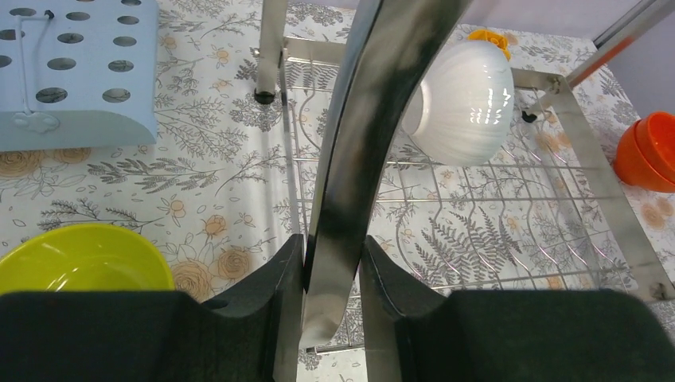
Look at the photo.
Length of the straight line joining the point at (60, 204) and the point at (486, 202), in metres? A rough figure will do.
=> 0.43 metres
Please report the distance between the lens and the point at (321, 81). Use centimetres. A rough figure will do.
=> 42 centimetres
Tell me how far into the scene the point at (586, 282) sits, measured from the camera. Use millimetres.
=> 400 millimetres
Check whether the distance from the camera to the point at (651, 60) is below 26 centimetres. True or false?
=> false
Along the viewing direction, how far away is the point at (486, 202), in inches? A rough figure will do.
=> 16 inches
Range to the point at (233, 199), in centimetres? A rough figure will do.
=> 33 centimetres
